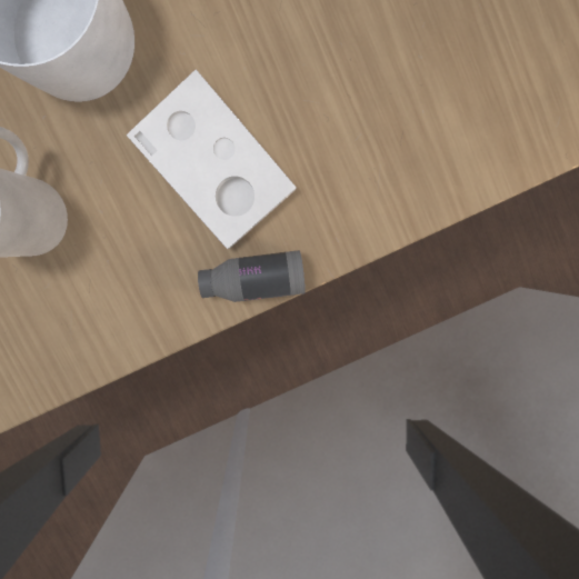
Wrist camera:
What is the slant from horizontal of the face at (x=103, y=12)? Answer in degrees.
88°
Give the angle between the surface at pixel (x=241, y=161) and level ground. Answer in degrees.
0°
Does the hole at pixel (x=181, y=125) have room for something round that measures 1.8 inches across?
no
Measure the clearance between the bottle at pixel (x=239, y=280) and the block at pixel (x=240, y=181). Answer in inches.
0.4 inches
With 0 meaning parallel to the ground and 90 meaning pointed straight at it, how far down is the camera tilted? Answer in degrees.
83°
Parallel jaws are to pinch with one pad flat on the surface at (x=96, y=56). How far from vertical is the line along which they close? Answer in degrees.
87°
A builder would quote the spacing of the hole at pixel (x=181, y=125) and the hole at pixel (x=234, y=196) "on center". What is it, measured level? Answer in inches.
3.5 inches
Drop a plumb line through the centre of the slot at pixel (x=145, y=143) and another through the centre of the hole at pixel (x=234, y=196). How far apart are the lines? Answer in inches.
4.2 inches
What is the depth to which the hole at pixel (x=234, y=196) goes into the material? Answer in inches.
0.6 inches
